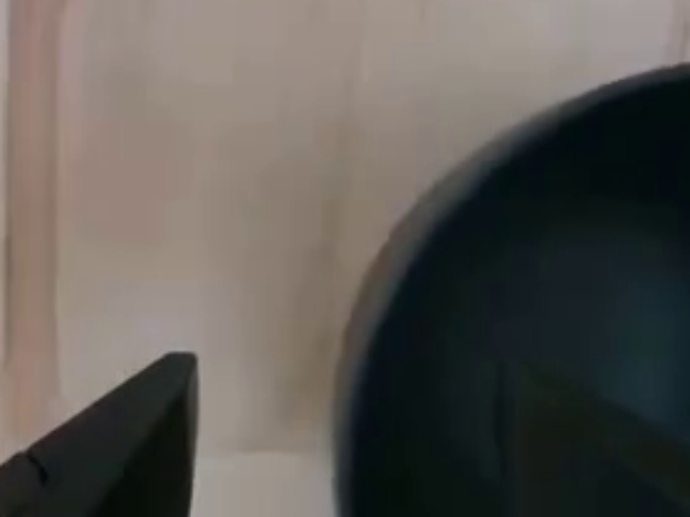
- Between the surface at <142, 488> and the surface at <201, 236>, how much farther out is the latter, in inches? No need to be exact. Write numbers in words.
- Five inches
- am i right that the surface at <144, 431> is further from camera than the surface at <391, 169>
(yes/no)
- No
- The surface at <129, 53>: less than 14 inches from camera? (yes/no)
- Yes
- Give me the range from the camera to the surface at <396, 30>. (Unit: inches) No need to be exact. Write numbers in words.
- Eight inches
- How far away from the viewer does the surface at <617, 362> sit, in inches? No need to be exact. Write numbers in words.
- Nine inches
